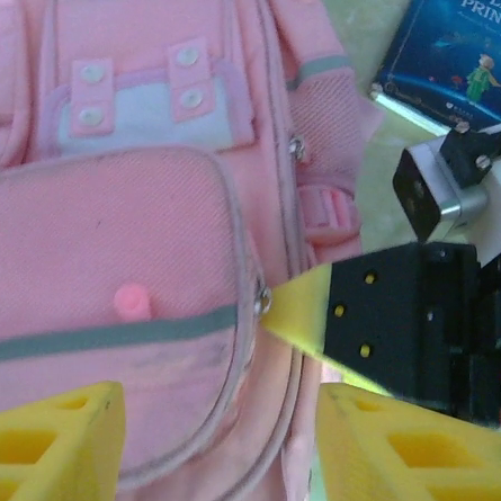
Pointing the fingers straight at the blue book at (476, 55) calls for a shift of 0.22 m right and 0.02 m up.
To be level with the blue book at (476, 55), the gripper must still advance 0.36 m.
Measured left/right from the fingertips, the large soft pink fabric backpack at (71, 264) sits 0.07 m left.
The approach depth from the fingertips to the large soft pink fabric backpack is about 0.11 m.
